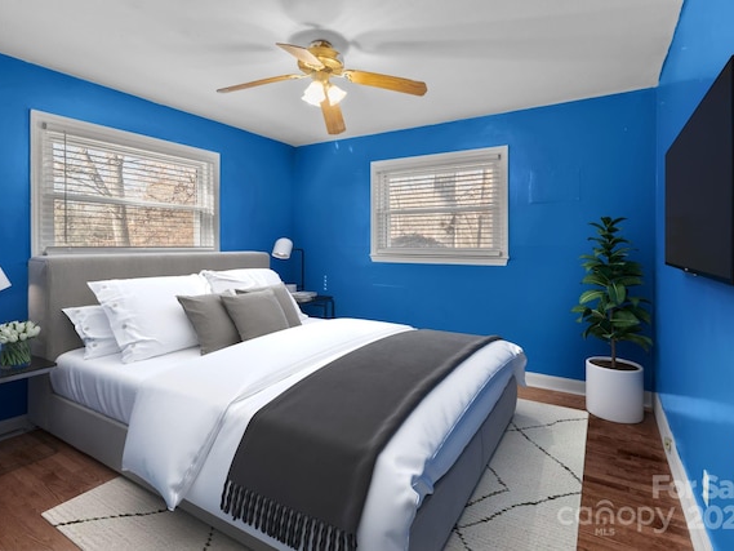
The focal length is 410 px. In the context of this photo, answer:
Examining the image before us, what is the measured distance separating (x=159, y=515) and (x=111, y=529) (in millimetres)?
185

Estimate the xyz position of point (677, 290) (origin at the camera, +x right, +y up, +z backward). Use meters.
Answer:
(1.71, -0.09, -2.22)

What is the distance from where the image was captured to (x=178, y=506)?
1905 mm

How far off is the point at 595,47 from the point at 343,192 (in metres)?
2.70

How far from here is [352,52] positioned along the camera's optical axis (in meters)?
2.54

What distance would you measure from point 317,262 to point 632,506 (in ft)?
11.9

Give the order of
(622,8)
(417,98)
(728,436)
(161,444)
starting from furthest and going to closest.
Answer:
(417,98) > (622,8) > (161,444) > (728,436)

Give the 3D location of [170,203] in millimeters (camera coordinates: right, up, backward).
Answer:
(-1733, 639, -3640)

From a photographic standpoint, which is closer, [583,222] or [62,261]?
[62,261]

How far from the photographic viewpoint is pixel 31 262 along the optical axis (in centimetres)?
271

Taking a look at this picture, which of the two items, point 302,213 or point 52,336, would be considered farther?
point 302,213

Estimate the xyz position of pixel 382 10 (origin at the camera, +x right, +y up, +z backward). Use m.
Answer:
(0.08, 1.36, -2.10)

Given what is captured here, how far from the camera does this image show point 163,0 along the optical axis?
2047 millimetres

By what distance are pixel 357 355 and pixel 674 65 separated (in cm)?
243

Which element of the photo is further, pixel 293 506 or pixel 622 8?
pixel 622 8

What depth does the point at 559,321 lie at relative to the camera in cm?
345

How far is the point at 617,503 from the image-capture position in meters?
1.95

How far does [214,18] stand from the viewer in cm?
220

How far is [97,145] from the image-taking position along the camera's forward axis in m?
3.09

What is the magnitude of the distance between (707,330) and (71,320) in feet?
11.2

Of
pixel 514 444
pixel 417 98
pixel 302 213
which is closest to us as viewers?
pixel 514 444

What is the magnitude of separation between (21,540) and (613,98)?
4434mm

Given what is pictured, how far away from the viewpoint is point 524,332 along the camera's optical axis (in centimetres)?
362
